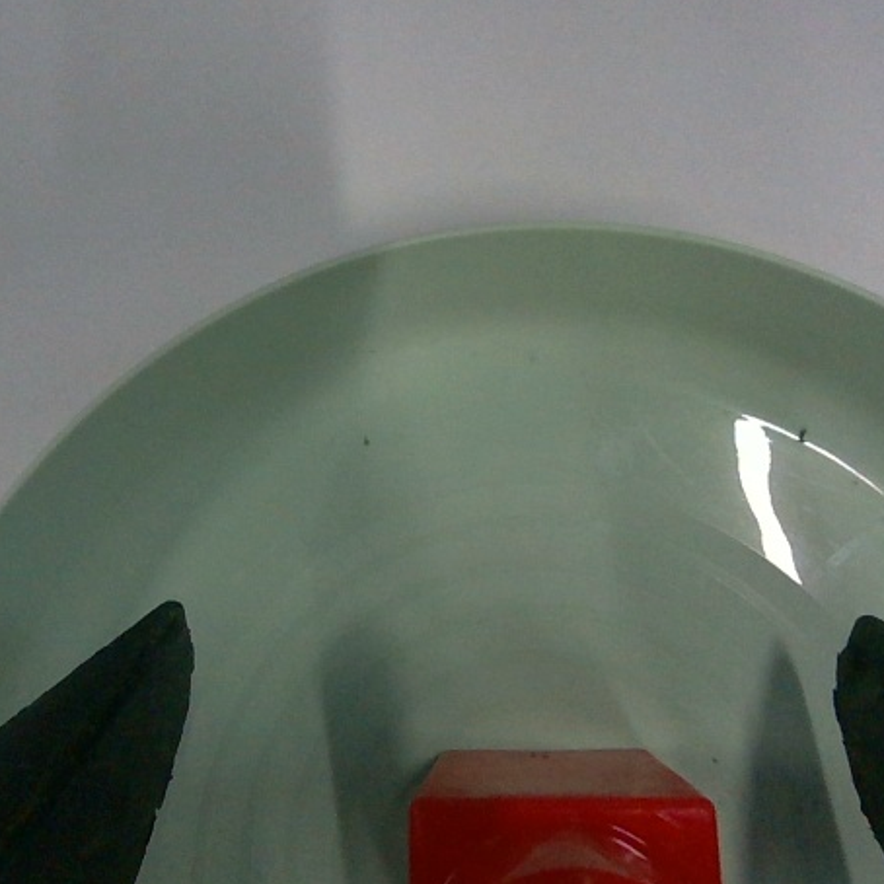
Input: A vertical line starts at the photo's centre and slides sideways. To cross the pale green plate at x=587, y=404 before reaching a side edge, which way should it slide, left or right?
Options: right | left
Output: right
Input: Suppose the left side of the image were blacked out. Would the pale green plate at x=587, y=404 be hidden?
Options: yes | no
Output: no
